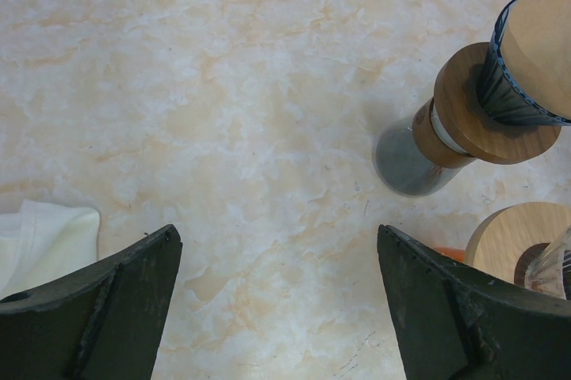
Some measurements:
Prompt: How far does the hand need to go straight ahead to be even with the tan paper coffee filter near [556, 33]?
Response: About 9.0 cm along the axis.

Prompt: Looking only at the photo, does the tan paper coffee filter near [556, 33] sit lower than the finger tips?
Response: No.

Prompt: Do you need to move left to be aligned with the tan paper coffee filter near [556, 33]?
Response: No.

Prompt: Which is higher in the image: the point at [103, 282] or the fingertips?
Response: The fingertips are higher in the image.

